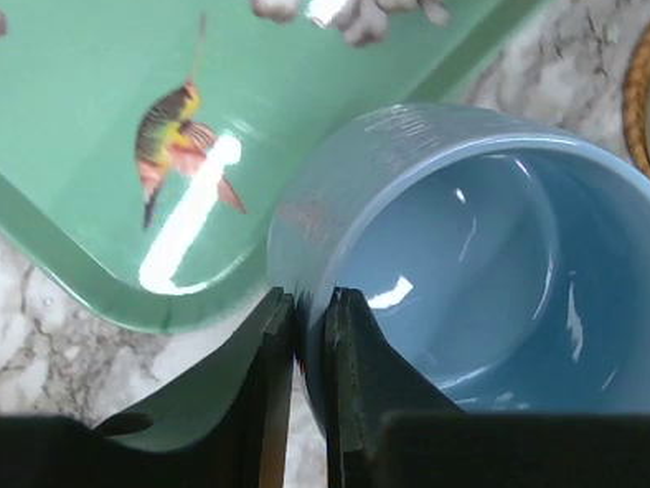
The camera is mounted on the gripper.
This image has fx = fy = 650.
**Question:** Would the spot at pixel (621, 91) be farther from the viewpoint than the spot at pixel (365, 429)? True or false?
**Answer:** true

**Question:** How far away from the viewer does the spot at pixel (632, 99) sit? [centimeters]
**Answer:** 25.4 cm

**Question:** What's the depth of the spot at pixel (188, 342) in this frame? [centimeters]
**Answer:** 26.6 cm

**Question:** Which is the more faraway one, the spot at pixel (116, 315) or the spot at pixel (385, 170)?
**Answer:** the spot at pixel (116, 315)

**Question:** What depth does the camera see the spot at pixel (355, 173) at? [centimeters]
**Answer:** 15.2 cm

